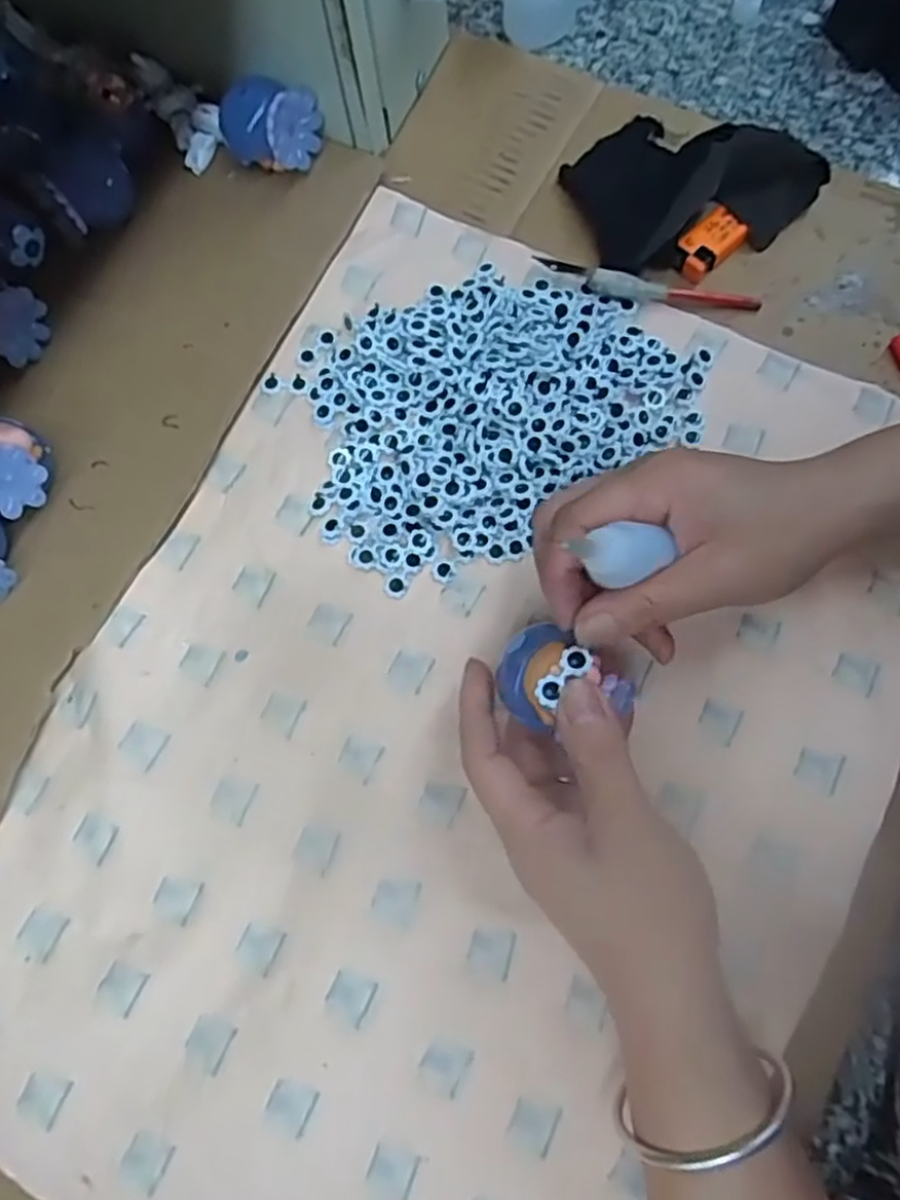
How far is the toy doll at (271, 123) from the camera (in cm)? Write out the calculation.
Endpoints: (219, 123), (323, 123)
Actual span ≈ 5.7 cm
Span in the image = 323 − 219 = 104 px
Focal length ≈ 760 px
Distance from the camera = focal length × actual span ÷ span in the image = 760 × 5.7 ÷ 104 = 41.7 cm
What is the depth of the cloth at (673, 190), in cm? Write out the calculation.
Endpoints: (576, 208), (825, 159)
Actual span ≈ 13.7 cm
Span in the image = √((825 − 576)² + (208 − 159)²) = 254 px
Distance from the camera = focal length × actual span ÷ span in the image = 760 × 13.7 ÷ 254 = 41.0 cm
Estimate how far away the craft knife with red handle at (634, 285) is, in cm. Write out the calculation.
Endpoints: (537, 262), (761, 307)
Actual span ≈ 12.2 cm
Span in the image = √((761 − 537)² + (307 − 262)²) = 228 px
Distance from the camera = focal length × actual span ÷ span in the image = 760 × 12.2 ÷ 228 = 40.7 cm
